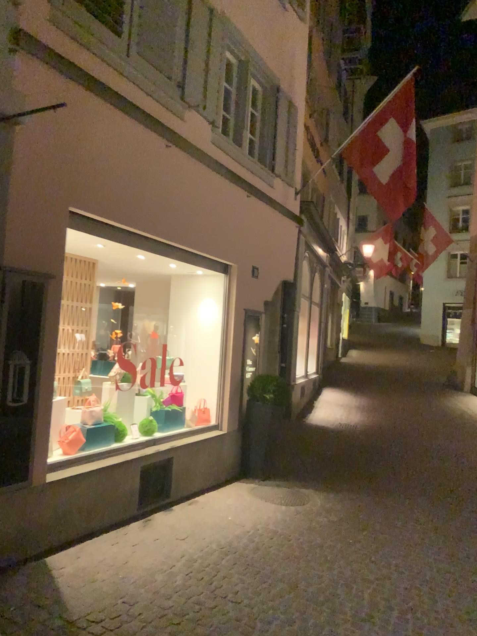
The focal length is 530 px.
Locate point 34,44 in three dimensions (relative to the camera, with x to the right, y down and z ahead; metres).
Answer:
(-1.45, -1.90, 3.78)

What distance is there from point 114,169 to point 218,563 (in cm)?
339

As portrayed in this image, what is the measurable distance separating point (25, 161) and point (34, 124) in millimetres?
317

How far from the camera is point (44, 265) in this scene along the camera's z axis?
3934mm

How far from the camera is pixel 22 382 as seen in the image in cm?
377

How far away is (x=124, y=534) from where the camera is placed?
4.53 metres

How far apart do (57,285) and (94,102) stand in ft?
5.29

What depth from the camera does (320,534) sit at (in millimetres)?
4988

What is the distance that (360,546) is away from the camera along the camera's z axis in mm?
4852

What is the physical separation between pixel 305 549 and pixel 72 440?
2.27 metres

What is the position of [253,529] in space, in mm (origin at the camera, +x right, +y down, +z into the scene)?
(148, 2028, 4934)

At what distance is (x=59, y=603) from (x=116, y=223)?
9.53 feet

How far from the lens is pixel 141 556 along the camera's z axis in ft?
13.6

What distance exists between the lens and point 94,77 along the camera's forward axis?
439 cm

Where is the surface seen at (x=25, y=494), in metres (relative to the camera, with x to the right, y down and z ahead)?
(-1.53, 1.31, 3.81)

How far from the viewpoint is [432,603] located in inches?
161

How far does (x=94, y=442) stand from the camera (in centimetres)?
496
